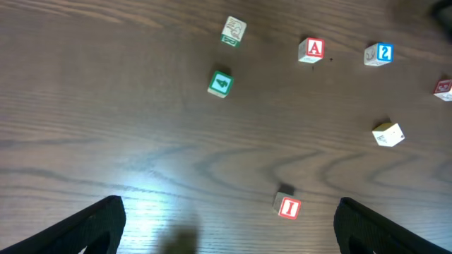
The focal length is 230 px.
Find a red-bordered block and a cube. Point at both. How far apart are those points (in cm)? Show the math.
Red-bordered block: pixel (291, 204), depth ≈ 35.9 cm
Cube: pixel (378, 53), depth ≈ 38.2 cm
Difference across the image ≈ 29.1 cm
Depth difference = 38.2 − 35.9 = 2.3 cm
Total distance = √(difference across the image² + depth difference²) = √(29.1² + 2.3²) = 29.2 cm
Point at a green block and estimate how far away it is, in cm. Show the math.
Pixel: (222, 82)
Edge pixels: (216, 95), (225, 74)
Size in the image = √((225 − 216)² + (95 − 74)²) = 23 px
Actual size ≈ 3.5 cm
Depth = focal length × actual size ÷ size in the image = 230 × 3.5 ÷ 23 = 35.0 cm
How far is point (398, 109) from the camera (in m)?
0.422
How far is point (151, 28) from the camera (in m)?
0.358
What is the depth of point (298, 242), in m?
0.393
